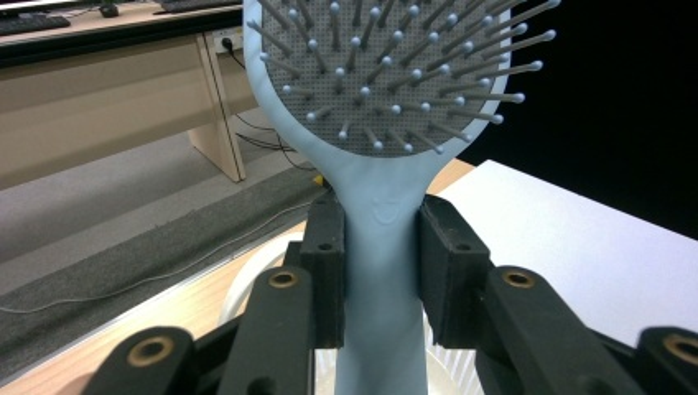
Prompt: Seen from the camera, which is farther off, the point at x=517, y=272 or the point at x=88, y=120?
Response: point at x=88, y=120

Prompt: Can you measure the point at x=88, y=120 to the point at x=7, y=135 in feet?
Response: 0.7

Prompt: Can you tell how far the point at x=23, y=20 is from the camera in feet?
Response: 4.1

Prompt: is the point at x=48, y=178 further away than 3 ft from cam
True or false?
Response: True

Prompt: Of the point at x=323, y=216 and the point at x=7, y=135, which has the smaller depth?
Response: point at x=323, y=216

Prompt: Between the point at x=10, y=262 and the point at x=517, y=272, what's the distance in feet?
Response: 6.1

